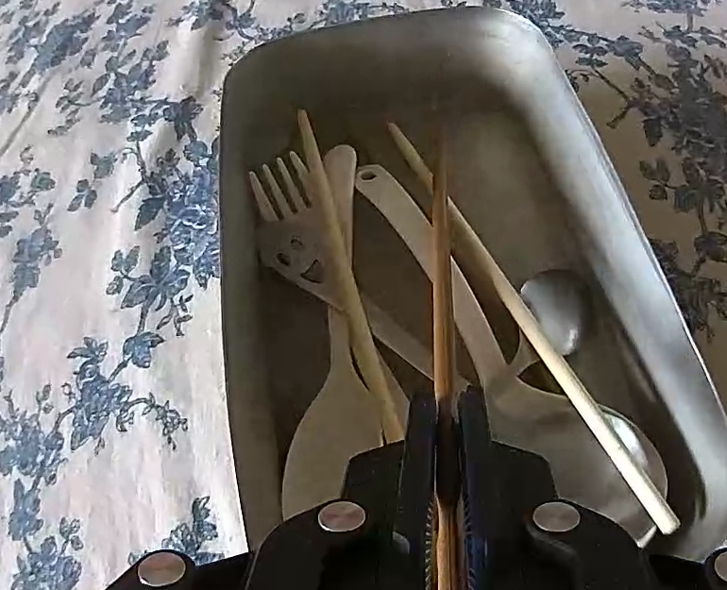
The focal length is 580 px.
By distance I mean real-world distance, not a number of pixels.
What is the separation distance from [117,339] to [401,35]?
16.5 centimetres

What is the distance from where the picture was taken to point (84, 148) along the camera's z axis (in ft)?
0.895

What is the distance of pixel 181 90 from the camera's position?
28.2 cm

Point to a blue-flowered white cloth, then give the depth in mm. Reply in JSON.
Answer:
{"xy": [25, 184], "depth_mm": 271}

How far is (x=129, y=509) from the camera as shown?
0.187m

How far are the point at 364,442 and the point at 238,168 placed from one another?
0.101m

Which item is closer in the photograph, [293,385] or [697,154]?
[293,385]

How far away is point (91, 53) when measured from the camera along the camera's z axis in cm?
31.8

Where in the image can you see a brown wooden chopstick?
(442, 278)

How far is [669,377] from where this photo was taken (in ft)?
0.493

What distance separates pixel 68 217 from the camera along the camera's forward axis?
0.254 m

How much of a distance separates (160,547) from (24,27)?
0.385m

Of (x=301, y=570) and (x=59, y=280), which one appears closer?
(x=301, y=570)

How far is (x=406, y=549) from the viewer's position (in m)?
0.076

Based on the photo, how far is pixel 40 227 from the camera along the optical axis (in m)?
0.254

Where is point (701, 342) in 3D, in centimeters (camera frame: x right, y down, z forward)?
(12.3, 1.9, 18.7)

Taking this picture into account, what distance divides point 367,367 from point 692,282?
0.128 m

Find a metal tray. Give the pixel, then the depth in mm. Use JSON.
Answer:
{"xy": [600, 184], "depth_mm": 171}

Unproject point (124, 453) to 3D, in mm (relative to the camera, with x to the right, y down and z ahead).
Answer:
(-90, 59, 197)

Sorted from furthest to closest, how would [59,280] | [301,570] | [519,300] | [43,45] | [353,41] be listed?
1. [43,45]
2. [59,280]
3. [353,41]
4. [519,300]
5. [301,570]
